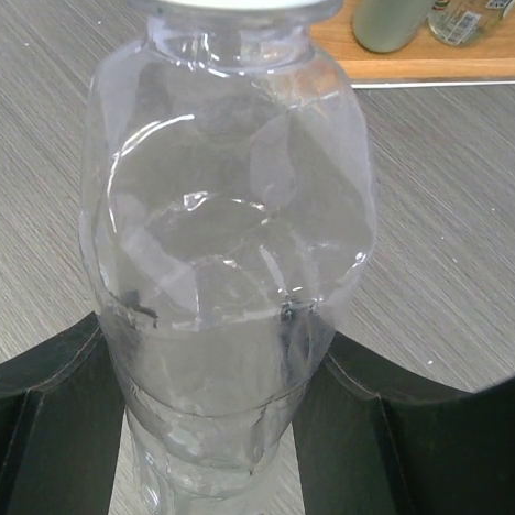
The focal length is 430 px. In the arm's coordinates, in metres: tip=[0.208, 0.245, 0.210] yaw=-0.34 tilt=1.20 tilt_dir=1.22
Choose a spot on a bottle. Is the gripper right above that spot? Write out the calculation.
Bottle: pixel (389, 17)
Going straight down, the gripper lands at: (205, 358)
Gap right in the image ≈ 0.155 m
Gap up in the image ≈ 0.283 m
Image right, in the arm's axes = (cos(yaw), sin(yaw)) = (cos(-0.34), sin(-0.34)) = (0.943, -0.333)
Image up, in the arm's axes = (-sin(yaw), cos(yaw)) = (0.333, 0.943)
Move = gap right × image right + gap up × image up = 0.155 × (0.943, -0.333) + 0.283 × (0.333, 0.943) = (0.240, 0.215) m
New position = tip + move = (0.208, 0.245) + (0.240, 0.215) = (0.448, 0.460) m
Length of the move = √(0.240² + 0.215²) = 0.322 m
Lined up (within 0.02 m)? 0.322 ≥ 0.02, so no
